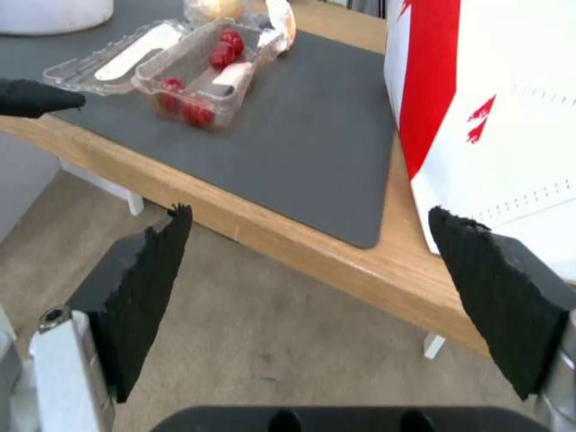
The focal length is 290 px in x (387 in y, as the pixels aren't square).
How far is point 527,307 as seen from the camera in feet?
0.259

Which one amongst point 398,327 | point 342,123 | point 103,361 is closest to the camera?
point 103,361

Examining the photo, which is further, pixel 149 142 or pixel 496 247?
pixel 149 142

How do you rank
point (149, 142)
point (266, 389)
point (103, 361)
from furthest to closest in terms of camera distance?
point (266, 389) → point (149, 142) → point (103, 361)

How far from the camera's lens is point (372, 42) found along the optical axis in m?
0.595

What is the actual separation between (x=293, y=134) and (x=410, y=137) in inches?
4.79

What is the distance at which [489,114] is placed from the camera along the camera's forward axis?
0.576 ft

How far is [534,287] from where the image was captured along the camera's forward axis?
77 mm

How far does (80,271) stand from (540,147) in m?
1.284

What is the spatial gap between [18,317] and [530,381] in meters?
1.285

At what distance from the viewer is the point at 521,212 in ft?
0.646

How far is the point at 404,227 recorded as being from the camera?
0.809 ft

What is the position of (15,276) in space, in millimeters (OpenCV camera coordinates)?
(-956, 172, 1004)

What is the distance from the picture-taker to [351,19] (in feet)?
2.267

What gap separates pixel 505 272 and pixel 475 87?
12.5 centimetres

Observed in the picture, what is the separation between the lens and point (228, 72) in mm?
353

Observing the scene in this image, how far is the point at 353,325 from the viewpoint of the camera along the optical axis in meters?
1.121

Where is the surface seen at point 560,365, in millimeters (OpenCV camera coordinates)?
(67, 29, 72)

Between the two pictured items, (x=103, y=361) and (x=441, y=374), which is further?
(x=441, y=374)

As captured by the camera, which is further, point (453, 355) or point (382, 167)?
point (453, 355)

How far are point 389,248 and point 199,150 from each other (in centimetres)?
17.9

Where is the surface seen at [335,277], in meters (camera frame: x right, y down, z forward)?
(0.035, 0.038, 0.225)

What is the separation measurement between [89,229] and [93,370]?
52.61 inches
